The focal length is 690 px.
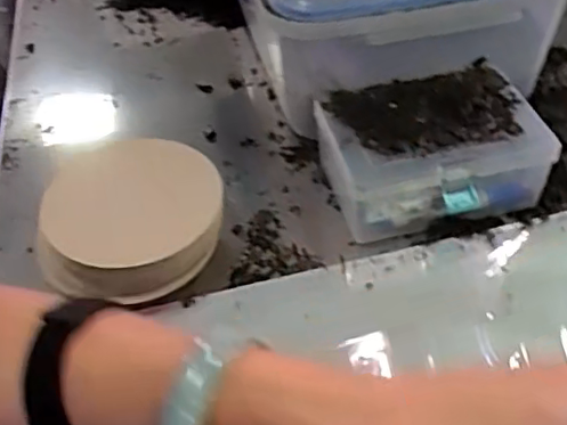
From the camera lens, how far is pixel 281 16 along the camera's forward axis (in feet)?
1.900

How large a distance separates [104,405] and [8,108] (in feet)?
1.801

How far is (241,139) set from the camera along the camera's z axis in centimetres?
70.9

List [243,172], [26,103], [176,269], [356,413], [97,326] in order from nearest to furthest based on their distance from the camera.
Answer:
[356,413]
[97,326]
[176,269]
[243,172]
[26,103]

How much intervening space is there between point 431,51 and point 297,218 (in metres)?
0.192

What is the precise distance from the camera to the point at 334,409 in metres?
0.242

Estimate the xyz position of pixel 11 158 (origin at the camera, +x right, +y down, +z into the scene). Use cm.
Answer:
(-27.0, -5.3, 69.4)

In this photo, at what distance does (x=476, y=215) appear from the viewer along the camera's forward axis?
1.959 ft

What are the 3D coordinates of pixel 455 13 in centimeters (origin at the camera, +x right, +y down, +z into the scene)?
(14.9, -17.3, 59.5)

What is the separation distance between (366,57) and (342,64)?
2.3 cm

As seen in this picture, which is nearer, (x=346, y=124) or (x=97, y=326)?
(x=97, y=326)

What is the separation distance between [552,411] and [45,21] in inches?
33.60

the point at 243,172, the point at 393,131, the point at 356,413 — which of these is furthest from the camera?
the point at 243,172

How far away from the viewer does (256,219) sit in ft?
2.027

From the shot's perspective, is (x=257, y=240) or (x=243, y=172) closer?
(x=257, y=240)

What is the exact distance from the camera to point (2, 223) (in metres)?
0.651

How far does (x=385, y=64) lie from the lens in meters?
0.625

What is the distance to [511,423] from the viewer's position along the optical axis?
8.54 inches

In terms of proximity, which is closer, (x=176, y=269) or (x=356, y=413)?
(x=356, y=413)

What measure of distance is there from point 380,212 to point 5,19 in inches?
33.20

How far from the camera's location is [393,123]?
585mm

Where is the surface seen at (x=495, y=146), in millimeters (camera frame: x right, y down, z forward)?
(173, -54, 563)

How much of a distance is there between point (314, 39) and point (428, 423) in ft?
1.364
